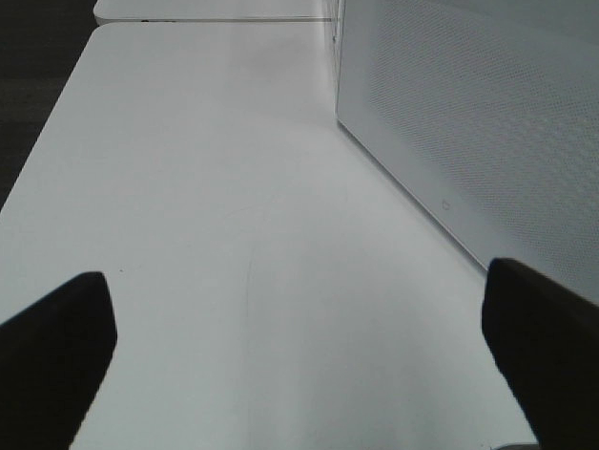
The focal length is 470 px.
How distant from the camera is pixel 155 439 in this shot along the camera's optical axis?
341mm

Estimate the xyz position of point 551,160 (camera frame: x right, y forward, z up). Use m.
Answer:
(0.162, 0.304, 0.042)

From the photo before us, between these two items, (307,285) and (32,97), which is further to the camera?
(32,97)

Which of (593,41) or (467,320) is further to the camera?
(467,320)

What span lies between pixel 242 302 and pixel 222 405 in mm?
84

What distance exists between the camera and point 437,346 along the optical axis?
0.38 metres

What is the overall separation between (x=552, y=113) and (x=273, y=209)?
0.26 meters

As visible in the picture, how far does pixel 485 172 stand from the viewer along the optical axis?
361 millimetres

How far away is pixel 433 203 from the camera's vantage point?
17.52 inches

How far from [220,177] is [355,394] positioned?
0.26 m

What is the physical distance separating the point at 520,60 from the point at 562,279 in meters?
0.15

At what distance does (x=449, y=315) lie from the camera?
1.290 feet

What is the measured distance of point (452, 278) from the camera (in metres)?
0.41

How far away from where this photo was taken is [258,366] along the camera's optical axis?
37.1cm

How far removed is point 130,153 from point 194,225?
13.6 centimetres

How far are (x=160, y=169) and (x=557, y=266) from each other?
384 millimetres

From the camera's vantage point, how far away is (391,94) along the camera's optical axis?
42.9cm

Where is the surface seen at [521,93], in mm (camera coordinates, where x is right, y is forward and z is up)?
(143, 303, 85)

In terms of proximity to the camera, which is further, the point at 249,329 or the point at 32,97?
the point at 32,97

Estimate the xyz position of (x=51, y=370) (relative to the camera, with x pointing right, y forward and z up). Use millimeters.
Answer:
(-49, 96, -29)

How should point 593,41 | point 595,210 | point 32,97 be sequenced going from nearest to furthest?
point 593,41
point 595,210
point 32,97

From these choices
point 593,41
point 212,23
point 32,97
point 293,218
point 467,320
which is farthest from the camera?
point 32,97

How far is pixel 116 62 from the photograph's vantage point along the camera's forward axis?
63.6 centimetres
